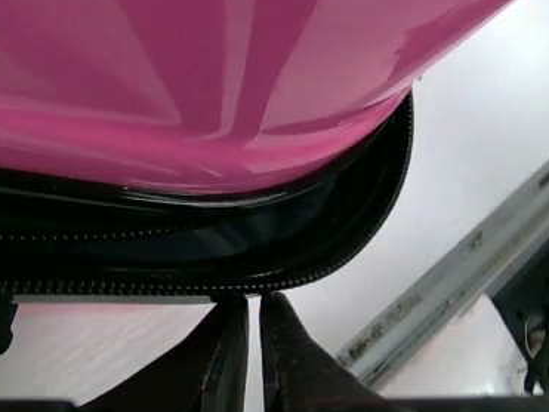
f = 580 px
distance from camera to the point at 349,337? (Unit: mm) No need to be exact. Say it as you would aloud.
two hundred eighty-four millimetres
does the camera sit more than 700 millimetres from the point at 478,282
no
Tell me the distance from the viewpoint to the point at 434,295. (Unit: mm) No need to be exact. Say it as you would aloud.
three hundred twenty-three millimetres
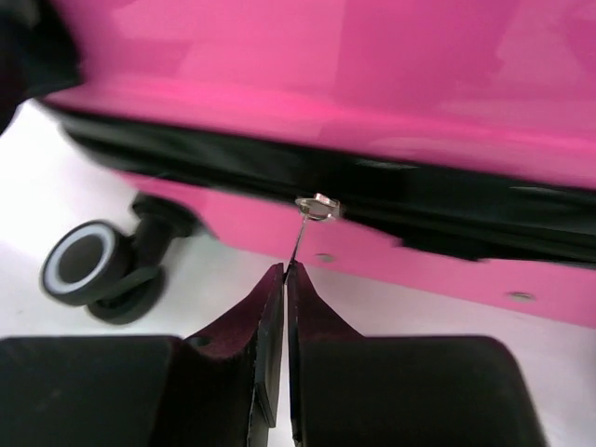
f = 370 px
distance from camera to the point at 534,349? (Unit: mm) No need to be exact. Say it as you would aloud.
one hundred ninety-eight millimetres
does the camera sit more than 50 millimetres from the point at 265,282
yes
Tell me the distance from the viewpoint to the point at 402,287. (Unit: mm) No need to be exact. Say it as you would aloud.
two hundred twenty-eight millimetres
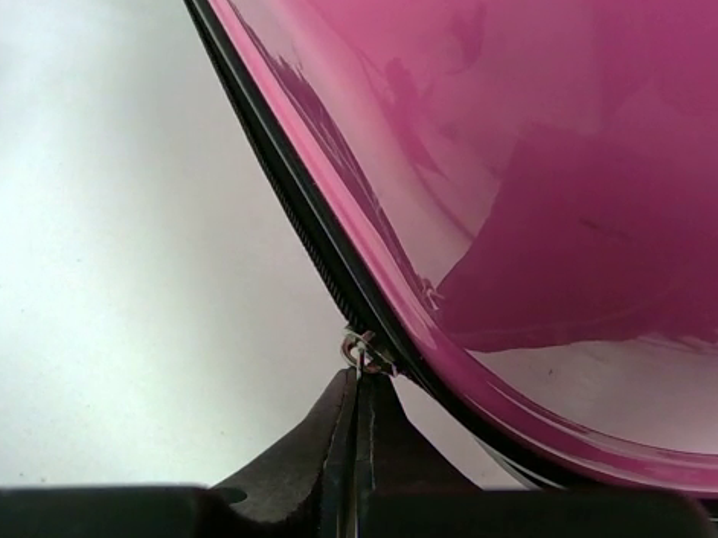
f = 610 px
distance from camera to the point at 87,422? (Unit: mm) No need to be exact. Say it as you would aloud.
two hundred ninety-five millimetres
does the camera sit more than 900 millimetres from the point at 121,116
no
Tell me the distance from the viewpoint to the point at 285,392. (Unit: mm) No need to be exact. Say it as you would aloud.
two hundred seventy-one millimetres
